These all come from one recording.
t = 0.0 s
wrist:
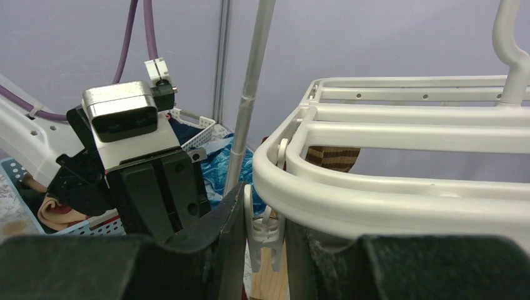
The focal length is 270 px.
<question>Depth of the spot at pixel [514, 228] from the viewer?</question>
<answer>Around 0.062 m</answer>
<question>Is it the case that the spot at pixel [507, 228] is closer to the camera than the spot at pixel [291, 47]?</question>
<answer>Yes</answer>
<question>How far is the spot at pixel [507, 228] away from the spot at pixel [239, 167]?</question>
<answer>Around 0.429 m</answer>
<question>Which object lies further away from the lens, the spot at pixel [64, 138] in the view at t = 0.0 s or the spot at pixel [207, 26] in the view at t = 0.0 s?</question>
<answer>The spot at pixel [207, 26] in the view at t = 0.0 s</answer>
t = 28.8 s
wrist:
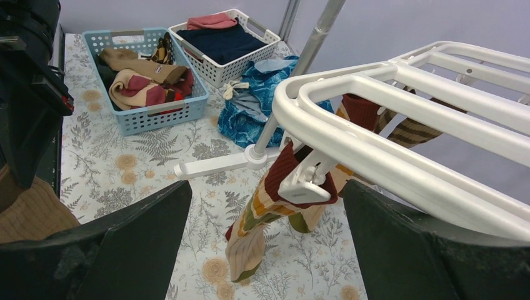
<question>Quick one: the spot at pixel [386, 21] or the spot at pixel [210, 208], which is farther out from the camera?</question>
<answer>The spot at pixel [386, 21]</answer>
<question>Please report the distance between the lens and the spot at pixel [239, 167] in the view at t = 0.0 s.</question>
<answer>Around 0.478 m</answer>
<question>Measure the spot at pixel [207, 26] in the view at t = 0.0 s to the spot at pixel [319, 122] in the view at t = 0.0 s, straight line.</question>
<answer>Around 0.894 m</answer>
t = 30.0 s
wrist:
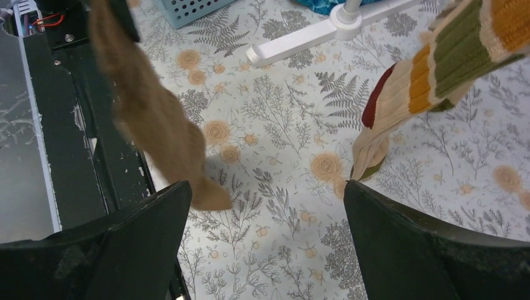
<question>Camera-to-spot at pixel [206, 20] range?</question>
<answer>Around 0.488 m</answer>
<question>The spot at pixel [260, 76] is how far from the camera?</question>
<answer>Around 0.446 m</answer>
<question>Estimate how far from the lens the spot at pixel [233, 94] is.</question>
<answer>Around 0.434 m</answer>
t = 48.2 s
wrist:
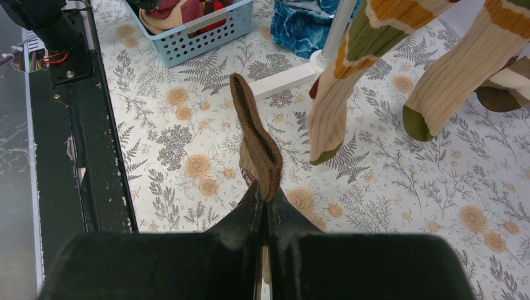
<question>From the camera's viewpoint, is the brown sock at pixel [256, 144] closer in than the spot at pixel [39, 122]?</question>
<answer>Yes</answer>
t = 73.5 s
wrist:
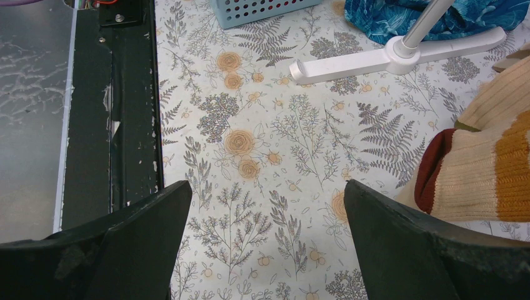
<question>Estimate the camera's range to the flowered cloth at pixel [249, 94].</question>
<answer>Around 0.419 m</answer>
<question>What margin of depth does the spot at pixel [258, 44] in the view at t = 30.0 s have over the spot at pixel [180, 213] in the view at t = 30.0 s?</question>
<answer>Around 0.336 m</answer>
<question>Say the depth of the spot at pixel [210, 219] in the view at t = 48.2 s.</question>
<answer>Around 0.401 m</answer>
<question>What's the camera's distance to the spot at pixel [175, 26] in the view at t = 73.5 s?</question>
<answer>Around 0.468 m</answer>
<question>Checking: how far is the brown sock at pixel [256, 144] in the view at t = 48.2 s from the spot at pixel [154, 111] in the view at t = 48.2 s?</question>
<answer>Around 0.425 m</answer>
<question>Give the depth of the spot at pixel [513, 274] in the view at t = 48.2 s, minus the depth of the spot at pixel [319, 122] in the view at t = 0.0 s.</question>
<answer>0.213 m</answer>
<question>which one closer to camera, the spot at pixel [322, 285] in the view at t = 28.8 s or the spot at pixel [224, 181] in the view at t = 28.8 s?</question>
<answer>The spot at pixel [322, 285] in the view at t = 28.8 s</answer>
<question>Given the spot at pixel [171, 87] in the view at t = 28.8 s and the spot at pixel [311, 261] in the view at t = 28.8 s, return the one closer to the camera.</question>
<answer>The spot at pixel [311, 261] in the view at t = 28.8 s</answer>
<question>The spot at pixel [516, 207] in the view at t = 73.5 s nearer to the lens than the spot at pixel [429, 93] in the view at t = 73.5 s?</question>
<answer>Yes</answer>
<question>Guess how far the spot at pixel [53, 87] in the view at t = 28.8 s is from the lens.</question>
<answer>Around 0.261 m</answer>
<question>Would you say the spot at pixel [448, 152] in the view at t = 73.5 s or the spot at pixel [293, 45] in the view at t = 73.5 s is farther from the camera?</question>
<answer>The spot at pixel [293, 45] in the view at t = 73.5 s</answer>
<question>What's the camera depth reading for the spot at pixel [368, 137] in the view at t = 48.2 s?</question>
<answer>Around 0.466 m</answer>
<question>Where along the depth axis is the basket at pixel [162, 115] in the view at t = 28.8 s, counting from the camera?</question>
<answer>Around 0.606 m</answer>
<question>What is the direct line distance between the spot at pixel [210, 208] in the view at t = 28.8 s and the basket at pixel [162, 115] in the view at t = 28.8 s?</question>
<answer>Around 0.238 m</answer>
